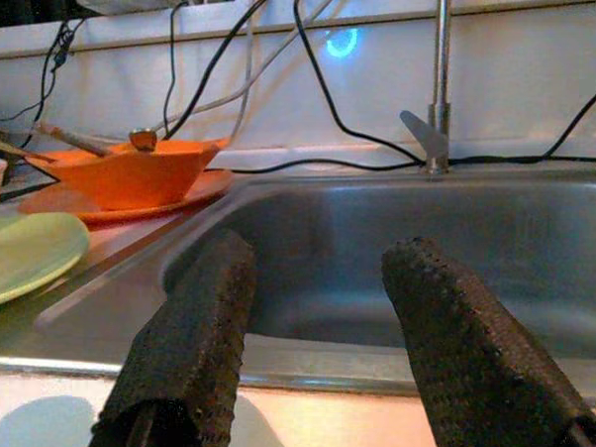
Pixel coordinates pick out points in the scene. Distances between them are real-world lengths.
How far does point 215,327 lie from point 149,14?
1.946 ft

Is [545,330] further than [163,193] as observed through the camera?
Yes

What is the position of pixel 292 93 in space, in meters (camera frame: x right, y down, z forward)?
(-0.008, -0.181, 0.552)

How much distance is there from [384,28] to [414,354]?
0.512 meters

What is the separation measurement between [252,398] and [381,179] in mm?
402

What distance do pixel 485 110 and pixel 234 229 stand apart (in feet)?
1.240

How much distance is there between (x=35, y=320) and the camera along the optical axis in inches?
7.34

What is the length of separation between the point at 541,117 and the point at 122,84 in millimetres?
593

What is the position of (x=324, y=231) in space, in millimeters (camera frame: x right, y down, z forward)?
(32, 10, 496)

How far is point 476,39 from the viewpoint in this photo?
0.506 metres

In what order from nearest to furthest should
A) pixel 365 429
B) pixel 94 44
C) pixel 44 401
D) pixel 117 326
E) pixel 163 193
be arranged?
pixel 365 429 → pixel 44 401 → pixel 117 326 → pixel 163 193 → pixel 94 44

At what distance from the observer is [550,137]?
529mm

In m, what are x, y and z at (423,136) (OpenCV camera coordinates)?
(0.149, -0.103, 0.471)

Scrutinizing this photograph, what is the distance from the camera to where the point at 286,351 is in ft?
0.499

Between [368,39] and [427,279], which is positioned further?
[368,39]

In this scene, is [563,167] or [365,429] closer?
[365,429]

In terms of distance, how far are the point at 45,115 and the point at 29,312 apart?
55.4cm

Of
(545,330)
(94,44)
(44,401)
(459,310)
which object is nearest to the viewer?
(459,310)

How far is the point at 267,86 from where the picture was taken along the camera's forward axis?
1.800 feet

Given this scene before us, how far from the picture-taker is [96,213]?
34.4 centimetres

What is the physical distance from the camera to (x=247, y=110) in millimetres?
566

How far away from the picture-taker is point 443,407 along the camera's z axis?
0.253ft

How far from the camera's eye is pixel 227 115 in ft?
1.873
